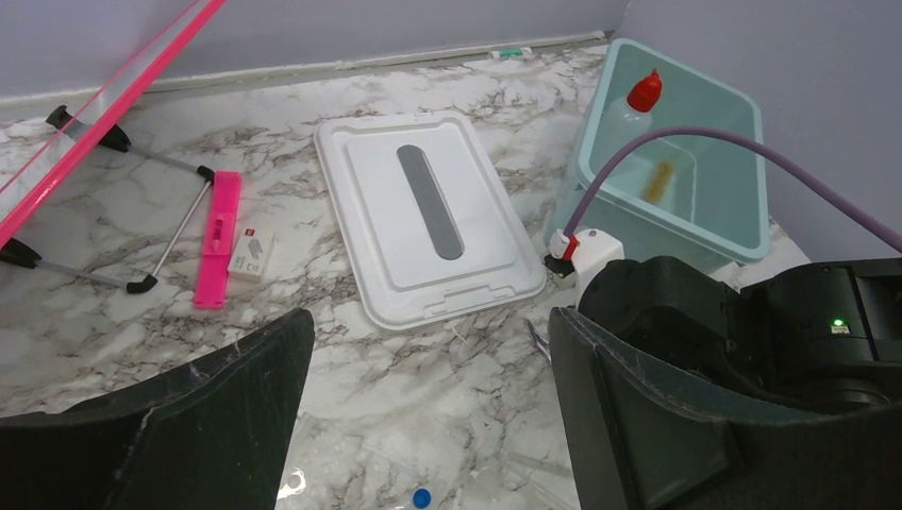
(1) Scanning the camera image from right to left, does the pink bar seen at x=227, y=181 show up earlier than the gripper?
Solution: No.
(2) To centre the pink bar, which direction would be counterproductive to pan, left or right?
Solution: Right.
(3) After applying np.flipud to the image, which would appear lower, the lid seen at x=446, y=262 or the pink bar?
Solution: The pink bar.
